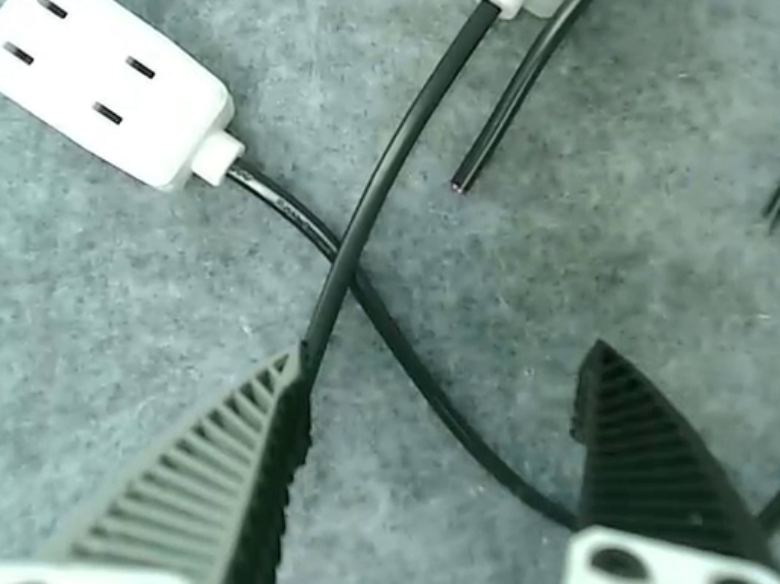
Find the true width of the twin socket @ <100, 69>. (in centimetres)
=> 2.5 centimetres.
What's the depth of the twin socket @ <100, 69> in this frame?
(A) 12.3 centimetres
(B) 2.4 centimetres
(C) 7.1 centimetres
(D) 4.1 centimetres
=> A
